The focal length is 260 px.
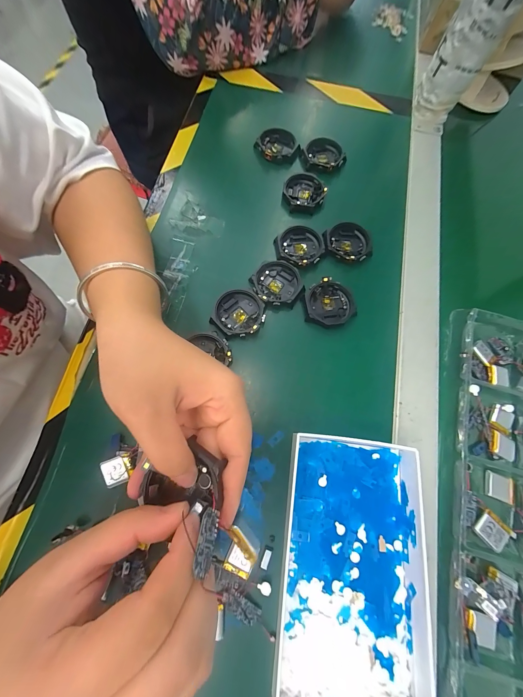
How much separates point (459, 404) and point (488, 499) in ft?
0.267

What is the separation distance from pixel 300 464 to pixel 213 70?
20.56 inches

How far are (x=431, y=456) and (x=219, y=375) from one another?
0.690 feet

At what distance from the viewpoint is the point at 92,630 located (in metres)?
0.095

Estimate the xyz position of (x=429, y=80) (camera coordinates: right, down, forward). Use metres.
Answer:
(0.212, -0.338, 0.331)

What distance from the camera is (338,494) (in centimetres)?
21.3

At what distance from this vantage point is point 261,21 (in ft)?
1.174

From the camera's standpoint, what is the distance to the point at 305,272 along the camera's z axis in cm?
28.7

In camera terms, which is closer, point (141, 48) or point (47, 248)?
point (47, 248)

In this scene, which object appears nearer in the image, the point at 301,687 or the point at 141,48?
the point at 301,687

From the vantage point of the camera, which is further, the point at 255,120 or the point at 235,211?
the point at 235,211

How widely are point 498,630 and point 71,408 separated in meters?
0.385

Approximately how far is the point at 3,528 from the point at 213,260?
2.056ft

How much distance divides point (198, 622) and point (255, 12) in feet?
1.994

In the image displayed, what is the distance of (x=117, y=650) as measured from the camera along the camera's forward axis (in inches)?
3.59

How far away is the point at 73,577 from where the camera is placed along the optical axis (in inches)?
4.53

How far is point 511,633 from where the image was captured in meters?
0.193

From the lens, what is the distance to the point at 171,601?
0.340ft

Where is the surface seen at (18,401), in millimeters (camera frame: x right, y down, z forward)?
(-226, 49, 239)

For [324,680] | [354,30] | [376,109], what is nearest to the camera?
[324,680]

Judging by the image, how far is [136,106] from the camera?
492mm

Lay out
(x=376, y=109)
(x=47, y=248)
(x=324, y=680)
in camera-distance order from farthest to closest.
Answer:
(x=376, y=109), (x=47, y=248), (x=324, y=680)

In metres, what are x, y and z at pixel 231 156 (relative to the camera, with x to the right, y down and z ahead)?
(-0.053, -0.344, 0.467)
